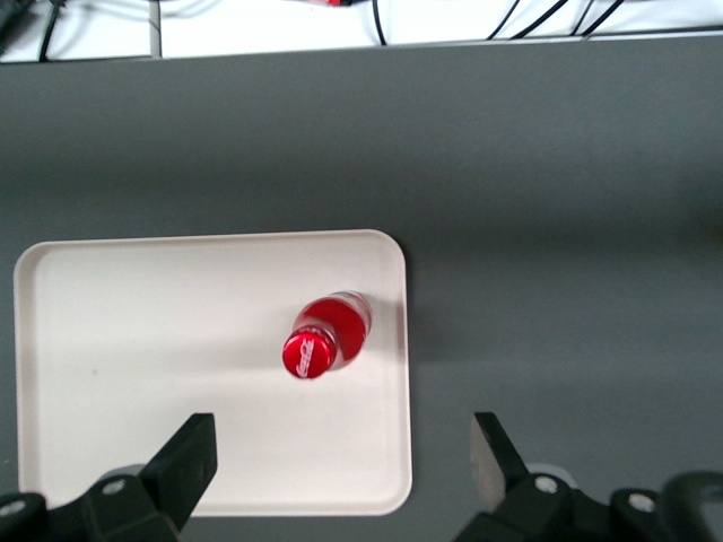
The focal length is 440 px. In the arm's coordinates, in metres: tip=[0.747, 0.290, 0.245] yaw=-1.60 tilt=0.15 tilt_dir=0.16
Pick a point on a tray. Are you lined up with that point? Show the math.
Tray: at (141, 333)
Spot straight below the gripper: (360, 352)
Gap right in the picture: about -0.218 m
Gap up in the picture: about 0.003 m
Picture right, in the arm's axes = (cos(yaw), sin(yaw)) = (cos(-1.60), sin(-1.60)) = (-0.029, -1.000)
Picture up, in the arm's axes = (-sin(yaw), cos(yaw)) = (1.000, -0.029)
Move = gap right * picture right + gap up * picture up = -0.218 * (-0.029, -1.000) + 0.003 * (1.000, -0.029) = (0.009, 0.218) m
Goal = tip + move = (0.747, 0.290) + (0.009, 0.218) = (0.756, 0.508) m
Length of the move = sqrt(0.009^2 + 0.218^2) = 0.218 m
Lined up (within 0.02 m)? 0.218 >= 0.02, so no
